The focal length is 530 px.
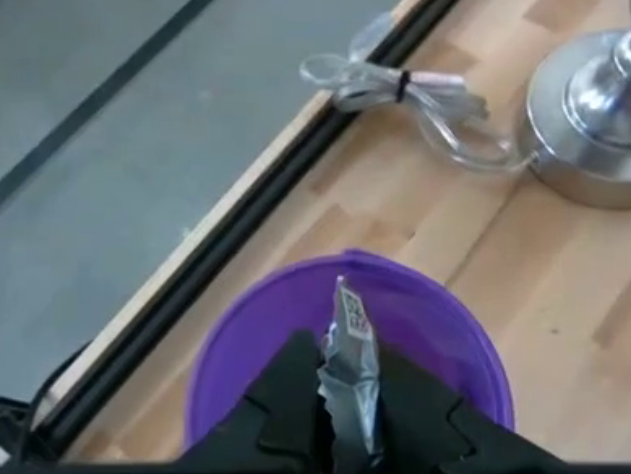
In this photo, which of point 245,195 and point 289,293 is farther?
point 245,195

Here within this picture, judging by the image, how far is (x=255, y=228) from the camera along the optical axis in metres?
0.399

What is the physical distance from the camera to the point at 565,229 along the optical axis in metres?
0.370

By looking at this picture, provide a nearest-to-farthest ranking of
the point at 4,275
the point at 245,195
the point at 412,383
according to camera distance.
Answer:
the point at 412,383, the point at 245,195, the point at 4,275

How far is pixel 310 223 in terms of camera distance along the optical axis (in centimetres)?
39.9

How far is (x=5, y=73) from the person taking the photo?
1.724 m

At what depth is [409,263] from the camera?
375mm

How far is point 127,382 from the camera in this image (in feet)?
1.200

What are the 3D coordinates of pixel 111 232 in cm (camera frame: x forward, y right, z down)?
(140.8, -55.8, -1.1)

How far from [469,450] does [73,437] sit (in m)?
0.363

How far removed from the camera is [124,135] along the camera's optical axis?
1543mm

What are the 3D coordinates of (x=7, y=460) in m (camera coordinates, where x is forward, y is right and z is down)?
(0.323, -0.201, 0.145)

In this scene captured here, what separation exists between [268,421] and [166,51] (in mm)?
1764

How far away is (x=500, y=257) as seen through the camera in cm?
36.9

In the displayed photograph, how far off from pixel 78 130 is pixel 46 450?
1.436 metres

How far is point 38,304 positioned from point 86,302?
14.6 centimetres

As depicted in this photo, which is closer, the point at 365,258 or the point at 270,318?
the point at 365,258

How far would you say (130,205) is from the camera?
143.3cm

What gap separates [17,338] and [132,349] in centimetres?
117.5

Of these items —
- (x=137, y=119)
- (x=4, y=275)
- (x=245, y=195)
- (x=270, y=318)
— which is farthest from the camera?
(x=137, y=119)

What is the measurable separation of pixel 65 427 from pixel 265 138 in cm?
117.4

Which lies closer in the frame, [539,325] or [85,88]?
[539,325]

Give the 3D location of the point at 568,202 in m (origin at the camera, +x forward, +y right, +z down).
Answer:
(0.378, 0.177, -0.024)
